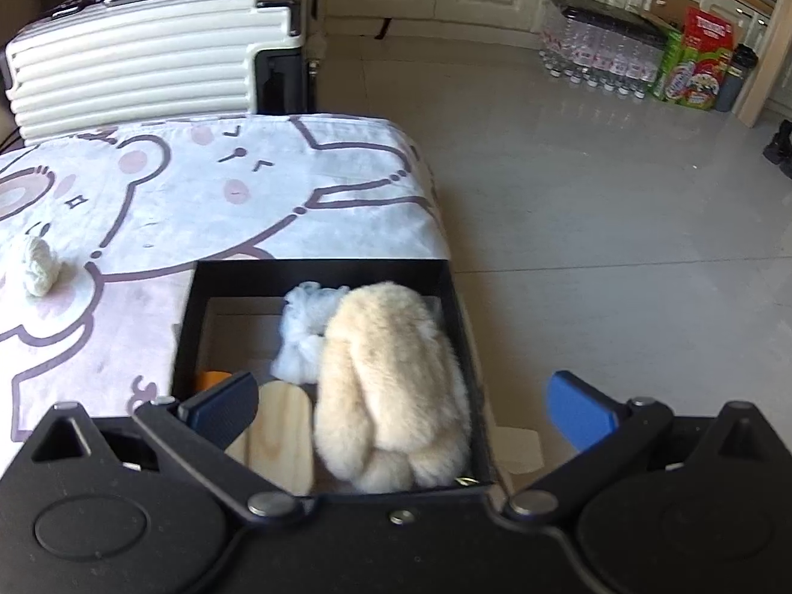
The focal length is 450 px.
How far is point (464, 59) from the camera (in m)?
1.27
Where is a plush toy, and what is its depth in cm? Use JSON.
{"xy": [392, 415], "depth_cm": 26.5}
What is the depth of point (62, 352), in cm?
31.8
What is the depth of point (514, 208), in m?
0.80
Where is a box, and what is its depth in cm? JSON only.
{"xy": [235, 304], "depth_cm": 35.8}
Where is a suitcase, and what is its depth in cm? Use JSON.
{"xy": [215, 41], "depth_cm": 50.1}
